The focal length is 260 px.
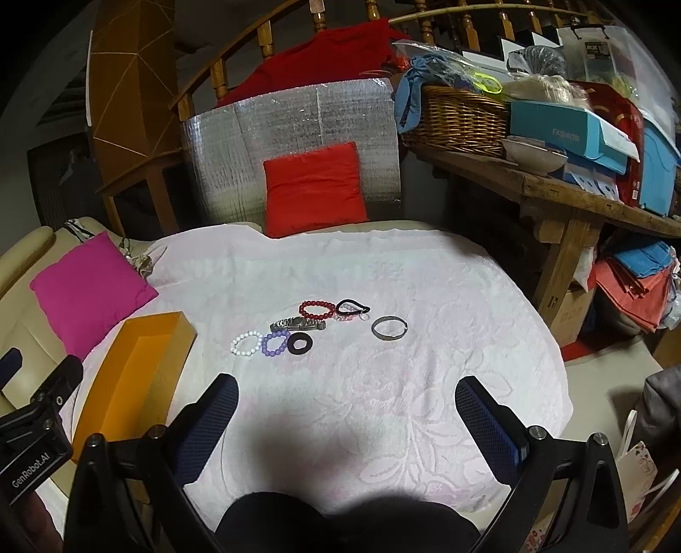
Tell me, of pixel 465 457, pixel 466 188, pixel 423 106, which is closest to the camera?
pixel 465 457

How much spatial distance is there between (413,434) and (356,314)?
252mm

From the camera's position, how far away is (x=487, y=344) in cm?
39.8

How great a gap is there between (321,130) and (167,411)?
1.116 meters

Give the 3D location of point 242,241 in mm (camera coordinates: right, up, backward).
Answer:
(-335, 190, -800)

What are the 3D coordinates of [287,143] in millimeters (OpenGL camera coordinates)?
(-252, 685, -980)

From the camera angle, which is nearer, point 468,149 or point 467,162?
point 467,162

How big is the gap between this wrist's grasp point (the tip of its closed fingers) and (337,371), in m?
0.274

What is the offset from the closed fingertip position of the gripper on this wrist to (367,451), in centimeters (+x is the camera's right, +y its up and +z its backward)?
(2.8, -15.7, -16.3)

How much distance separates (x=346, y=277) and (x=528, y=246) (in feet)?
1.922

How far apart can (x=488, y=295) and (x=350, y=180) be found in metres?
0.733

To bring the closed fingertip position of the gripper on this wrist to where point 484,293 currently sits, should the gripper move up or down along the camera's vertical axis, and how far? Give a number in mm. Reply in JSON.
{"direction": "up", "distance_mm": 49}

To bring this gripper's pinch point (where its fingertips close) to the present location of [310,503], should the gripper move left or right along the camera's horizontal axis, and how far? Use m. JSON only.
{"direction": "left", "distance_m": 0.043}

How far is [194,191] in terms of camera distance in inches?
42.52

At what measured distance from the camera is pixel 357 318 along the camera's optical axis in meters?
0.484

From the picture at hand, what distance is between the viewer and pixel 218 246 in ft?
2.586

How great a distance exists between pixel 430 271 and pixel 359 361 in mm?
301

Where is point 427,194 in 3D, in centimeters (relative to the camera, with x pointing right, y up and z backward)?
(38.7, 49.6, -111.9)

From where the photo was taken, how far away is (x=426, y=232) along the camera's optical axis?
0.762 m

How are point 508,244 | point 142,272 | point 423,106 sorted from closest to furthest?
point 423,106 < point 142,272 < point 508,244

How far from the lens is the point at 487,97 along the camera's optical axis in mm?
486

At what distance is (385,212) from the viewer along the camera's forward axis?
3.874ft

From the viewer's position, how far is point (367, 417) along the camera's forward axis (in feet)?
1.072

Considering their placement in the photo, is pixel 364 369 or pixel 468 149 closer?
pixel 364 369

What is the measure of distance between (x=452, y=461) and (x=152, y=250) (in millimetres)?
1102

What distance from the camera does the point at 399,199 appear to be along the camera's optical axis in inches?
44.82
